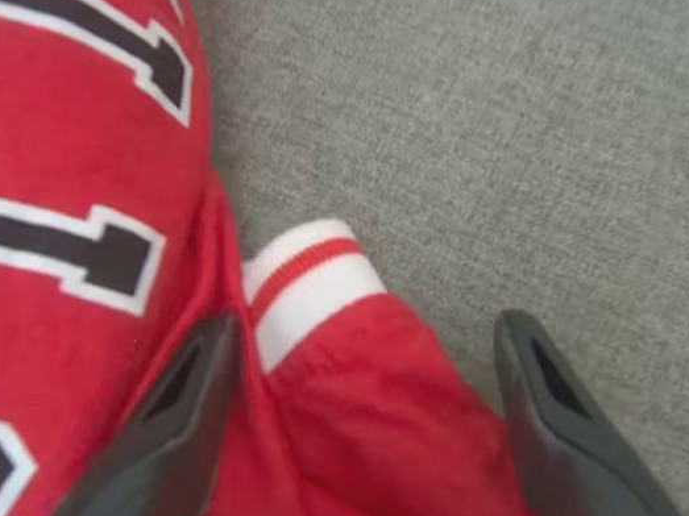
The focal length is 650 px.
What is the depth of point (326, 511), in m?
0.089
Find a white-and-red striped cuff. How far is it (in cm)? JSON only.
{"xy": [308, 274], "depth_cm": 9.5}
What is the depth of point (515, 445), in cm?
8.7
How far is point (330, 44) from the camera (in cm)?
11.9
